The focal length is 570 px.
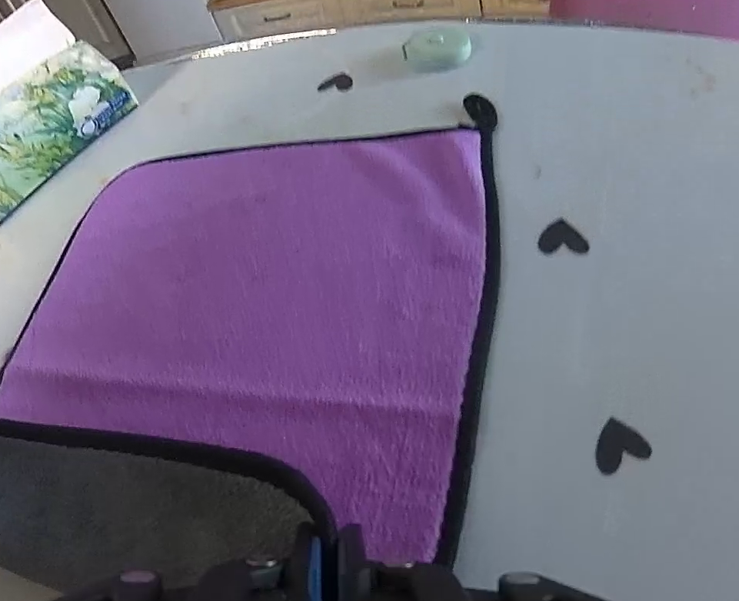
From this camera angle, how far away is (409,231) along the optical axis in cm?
30.6

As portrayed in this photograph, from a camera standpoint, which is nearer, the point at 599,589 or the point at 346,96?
the point at 599,589

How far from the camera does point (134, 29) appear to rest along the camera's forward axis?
2.052m

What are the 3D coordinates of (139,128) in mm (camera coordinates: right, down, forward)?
(-195, -155, 455)

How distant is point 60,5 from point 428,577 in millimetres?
2655

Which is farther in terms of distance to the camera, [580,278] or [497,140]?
[497,140]

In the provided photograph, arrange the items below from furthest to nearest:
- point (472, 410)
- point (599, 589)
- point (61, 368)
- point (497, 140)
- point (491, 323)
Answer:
point (497, 140)
point (61, 368)
point (491, 323)
point (472, 410)
point (599, 589)

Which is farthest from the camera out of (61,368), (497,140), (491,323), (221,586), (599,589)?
(497,140)

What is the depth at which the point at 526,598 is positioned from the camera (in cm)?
7.8

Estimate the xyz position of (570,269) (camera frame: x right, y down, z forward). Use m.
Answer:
(0.101, -0.018, 0.277)

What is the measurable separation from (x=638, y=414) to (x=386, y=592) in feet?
0.585

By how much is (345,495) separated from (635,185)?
23.5cm

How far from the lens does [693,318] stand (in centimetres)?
24.6

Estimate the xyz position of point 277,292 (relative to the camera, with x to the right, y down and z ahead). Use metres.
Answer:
(-0.048, -0.004, 0.300)

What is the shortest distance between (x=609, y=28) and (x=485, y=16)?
1.600m

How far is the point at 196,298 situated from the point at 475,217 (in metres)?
0.159

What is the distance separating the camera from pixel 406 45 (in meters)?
0.415

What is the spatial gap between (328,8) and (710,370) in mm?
1993

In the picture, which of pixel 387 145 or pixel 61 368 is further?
pixel 387 145

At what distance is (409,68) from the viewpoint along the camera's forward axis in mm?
414

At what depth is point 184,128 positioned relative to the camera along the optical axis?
435mm

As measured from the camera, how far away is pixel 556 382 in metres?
0.242

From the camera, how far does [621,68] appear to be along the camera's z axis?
1.226ft
